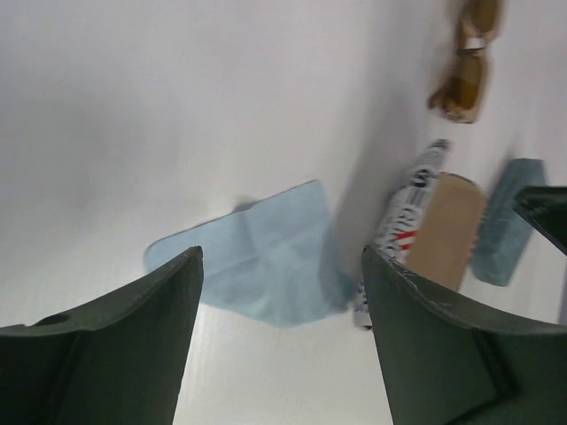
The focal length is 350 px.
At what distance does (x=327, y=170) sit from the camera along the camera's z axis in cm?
25.0

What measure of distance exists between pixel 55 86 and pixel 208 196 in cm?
8.6

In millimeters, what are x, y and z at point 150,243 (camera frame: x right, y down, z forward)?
(-71, 14, 179)

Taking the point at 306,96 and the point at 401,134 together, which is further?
the point at 401,134

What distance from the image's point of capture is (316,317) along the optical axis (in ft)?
0.844

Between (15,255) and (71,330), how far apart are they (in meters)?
0.110

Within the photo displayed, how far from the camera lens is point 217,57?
0.628 feet

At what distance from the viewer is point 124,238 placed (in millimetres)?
171

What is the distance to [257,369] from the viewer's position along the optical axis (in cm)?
22.8

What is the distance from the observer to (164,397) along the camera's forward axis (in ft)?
0.338

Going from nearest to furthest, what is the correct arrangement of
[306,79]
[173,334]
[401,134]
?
[173,334] < [306,79] < [401,134]

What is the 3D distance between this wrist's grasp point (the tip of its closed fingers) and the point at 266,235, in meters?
0.074

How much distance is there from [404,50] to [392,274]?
0.248 m

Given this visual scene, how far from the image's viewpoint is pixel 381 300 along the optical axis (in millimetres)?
122

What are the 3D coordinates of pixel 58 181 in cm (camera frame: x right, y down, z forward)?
(-10.1, -1.5, 15.2)

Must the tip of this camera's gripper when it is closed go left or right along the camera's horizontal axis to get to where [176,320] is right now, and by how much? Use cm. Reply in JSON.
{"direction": "left", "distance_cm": 3.5}

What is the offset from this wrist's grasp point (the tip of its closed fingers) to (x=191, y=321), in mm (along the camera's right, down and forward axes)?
(-34, 23, -17)

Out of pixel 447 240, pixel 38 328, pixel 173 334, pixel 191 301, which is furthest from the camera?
pixel 447 240

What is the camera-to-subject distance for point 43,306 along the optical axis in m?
0.153

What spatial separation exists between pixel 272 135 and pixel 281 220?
0.055 m

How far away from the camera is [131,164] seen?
17.0cm

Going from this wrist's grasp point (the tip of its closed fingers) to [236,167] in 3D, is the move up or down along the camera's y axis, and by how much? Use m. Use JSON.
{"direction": "up", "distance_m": 0.046}

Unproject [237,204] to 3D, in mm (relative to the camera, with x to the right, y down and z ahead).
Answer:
(-29, -6, 208)

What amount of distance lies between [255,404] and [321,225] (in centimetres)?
12.9

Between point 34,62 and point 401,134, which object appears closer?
point 34,62

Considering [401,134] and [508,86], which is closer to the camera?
[401,134]

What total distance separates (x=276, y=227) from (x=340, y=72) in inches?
4.82
